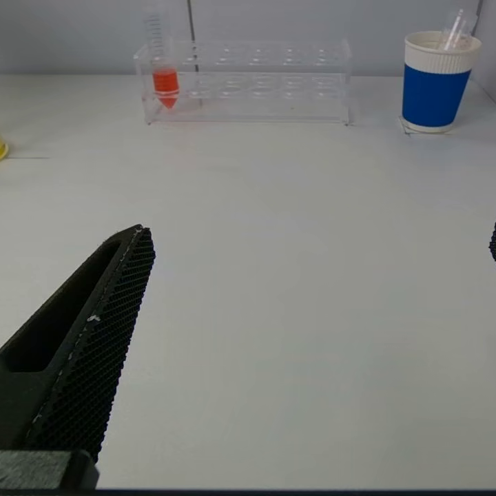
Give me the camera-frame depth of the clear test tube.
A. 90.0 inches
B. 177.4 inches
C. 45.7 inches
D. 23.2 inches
D.
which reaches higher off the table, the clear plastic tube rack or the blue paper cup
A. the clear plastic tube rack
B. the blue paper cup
B.
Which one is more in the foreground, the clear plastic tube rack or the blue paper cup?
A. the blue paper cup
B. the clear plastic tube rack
A.
